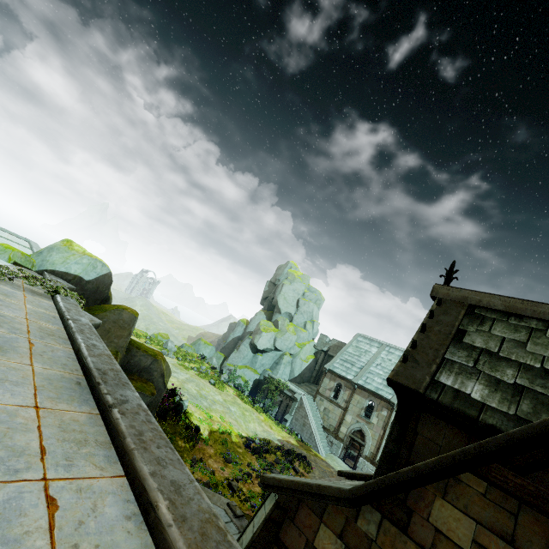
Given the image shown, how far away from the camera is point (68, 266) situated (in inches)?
498

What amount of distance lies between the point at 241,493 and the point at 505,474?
14307 millimetres

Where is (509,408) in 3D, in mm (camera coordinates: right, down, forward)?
(4430, 2526, 5164)

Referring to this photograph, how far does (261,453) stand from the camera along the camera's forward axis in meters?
20.1

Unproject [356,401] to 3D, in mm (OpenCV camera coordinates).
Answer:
(8776, 13646, 29406)

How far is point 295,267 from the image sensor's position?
5147 cm

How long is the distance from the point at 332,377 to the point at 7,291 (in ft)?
101

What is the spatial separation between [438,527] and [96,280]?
15.3m

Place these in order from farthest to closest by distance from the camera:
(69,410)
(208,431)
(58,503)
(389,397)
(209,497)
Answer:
(389,397), (208,431), (209,497), (69,410), (58,503)

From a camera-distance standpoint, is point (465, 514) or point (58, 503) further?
point (465, 514)

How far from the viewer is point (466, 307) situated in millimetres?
7254

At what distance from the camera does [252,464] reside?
18.2m

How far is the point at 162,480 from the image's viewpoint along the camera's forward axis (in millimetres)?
2939

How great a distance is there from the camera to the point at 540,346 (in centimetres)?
590

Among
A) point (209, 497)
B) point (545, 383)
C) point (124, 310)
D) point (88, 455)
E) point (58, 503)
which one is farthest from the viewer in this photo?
point (124, 310)

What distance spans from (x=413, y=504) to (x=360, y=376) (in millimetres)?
27761

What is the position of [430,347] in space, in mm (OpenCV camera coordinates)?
(3764, 1773, 6637)

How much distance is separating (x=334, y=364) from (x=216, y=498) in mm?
23823

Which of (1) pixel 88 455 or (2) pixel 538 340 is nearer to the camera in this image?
(1) pixel 88 455

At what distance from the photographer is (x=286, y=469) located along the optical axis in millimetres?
19562

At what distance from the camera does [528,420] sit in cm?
492

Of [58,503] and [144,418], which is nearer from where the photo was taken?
[58,503]

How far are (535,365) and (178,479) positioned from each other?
693cm
